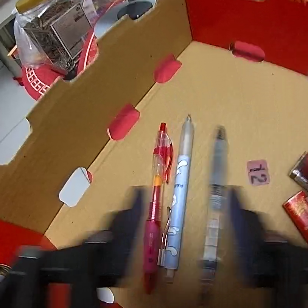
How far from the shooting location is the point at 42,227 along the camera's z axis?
19.6cm

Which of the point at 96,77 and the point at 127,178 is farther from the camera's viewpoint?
the point at 127,178

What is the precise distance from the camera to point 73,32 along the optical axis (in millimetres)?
377

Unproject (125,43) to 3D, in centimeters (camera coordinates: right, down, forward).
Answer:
(-2.8, -9.6, 18.6)

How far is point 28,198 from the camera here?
17.3 cm

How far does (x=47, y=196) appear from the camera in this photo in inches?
7.47

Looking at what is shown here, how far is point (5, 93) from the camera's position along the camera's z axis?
1202 millimetres

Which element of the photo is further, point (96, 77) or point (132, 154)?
point (132, 154)

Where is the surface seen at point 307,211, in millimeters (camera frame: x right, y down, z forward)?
(107, 44, 136)

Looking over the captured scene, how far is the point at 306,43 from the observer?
6.52 inches

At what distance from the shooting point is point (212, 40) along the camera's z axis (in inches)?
9.59

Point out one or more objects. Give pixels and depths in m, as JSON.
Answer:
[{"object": "pale blue pen", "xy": [179, 189], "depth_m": 0.175}, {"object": "red pen", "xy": [158, 189], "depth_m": 0.184}, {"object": "grey pen", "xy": [214, 209], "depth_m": 0.167}, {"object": "cardboard tray", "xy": [100, 87], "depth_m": 0.190}]

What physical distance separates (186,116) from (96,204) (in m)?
0.116

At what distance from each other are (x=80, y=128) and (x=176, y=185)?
93mm

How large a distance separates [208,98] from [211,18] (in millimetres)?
92

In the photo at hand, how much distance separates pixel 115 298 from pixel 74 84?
17.0 cm

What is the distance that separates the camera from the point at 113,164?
21.4 centimetres

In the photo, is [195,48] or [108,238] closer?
[108,238]
